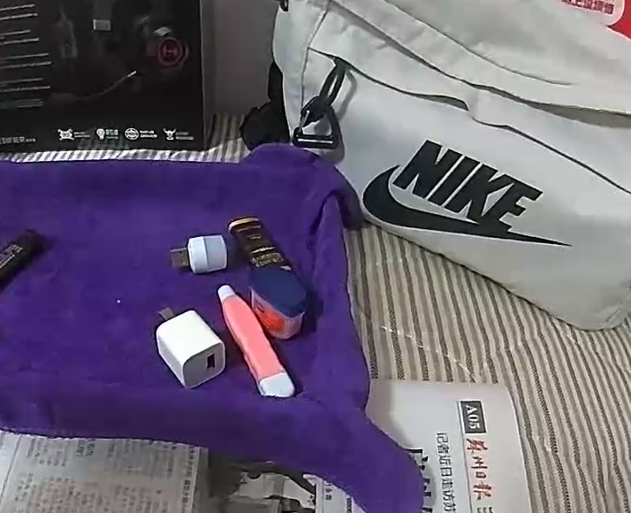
the grey Nike bag at pixel (518, 133) camera depth (inches):
13
the black stick at pixel (1, 265) camera distance (inches):
13
distance the black stick at pixel (1, 265) to the small USB light at pixel (204, 251) (inches):
5
farthest of the pink pen at pixel (255, 338) and the dark tube at pixel (259, 244):
dark tube
the purple towel at pixel (83, 331) depth estimate (inches):
12
